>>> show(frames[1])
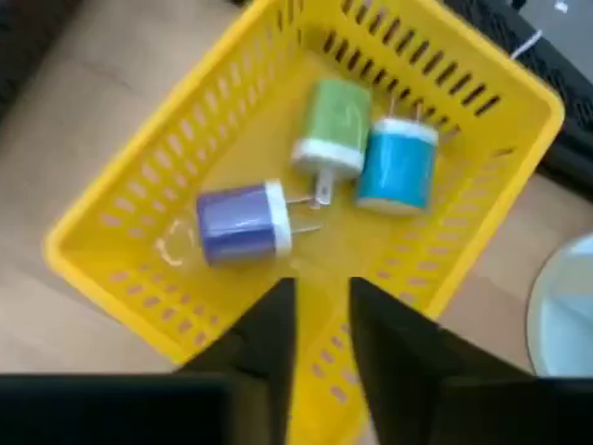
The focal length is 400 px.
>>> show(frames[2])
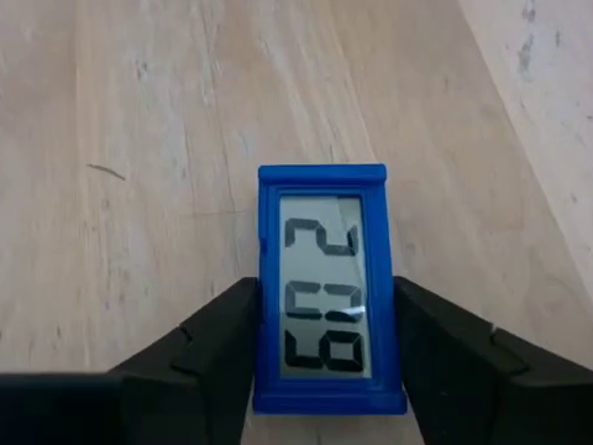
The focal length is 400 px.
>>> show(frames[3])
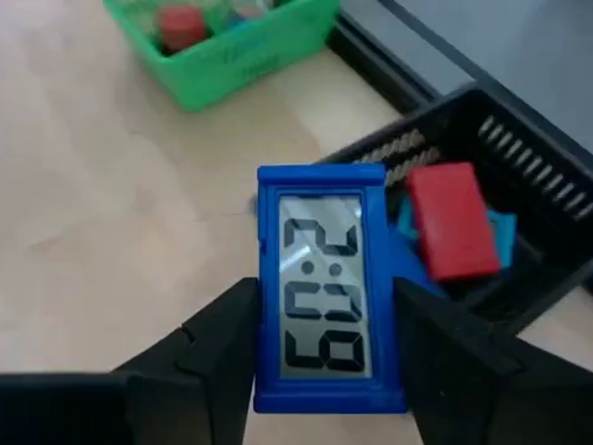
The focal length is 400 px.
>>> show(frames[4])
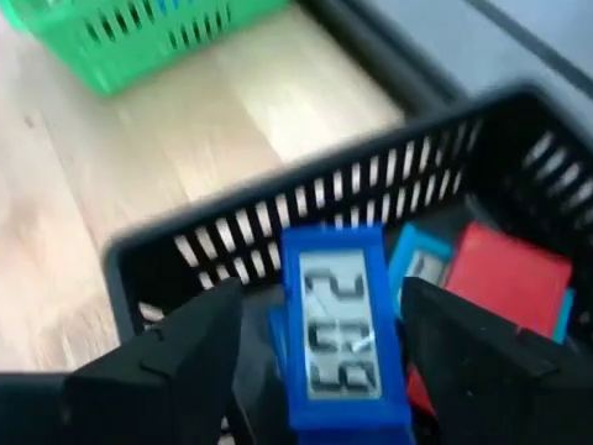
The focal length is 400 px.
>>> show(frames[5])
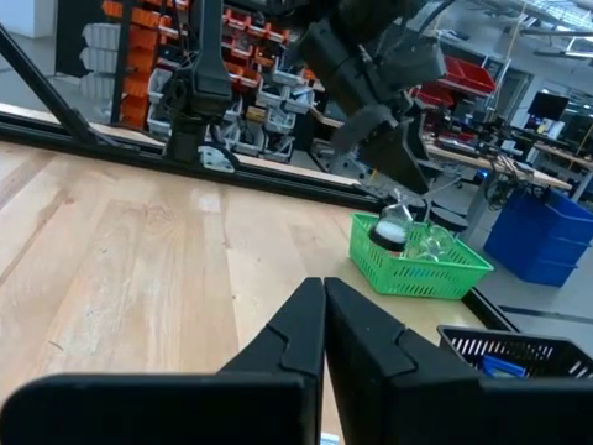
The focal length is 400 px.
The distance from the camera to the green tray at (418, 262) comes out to 18.0 inches.
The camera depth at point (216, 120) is 24.6 inches.
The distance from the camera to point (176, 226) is 18.7 inches.
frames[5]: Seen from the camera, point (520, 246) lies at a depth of 118.7 inches.
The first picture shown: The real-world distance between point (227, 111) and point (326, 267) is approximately 3.2 inches.
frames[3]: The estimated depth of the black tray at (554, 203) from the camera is 8.7 inches.
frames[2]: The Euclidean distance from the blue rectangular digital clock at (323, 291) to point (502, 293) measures 2.1 inches.
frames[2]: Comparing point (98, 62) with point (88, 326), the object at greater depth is point (98, 62).
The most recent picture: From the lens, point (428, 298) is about 19.5 inches away.
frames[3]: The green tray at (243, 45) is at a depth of 10.2 inches.
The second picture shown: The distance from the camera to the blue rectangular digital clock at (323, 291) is 3.9 inches.
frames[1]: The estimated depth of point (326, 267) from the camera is 7.3 inches.
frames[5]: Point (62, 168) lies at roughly 20.7 inches from the camera.
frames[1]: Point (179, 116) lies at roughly 5.3 inches from the camera.
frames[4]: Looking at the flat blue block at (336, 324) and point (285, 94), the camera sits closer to the flat blue block at (336, 324).
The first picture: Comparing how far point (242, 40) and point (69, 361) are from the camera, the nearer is point (242, 40).
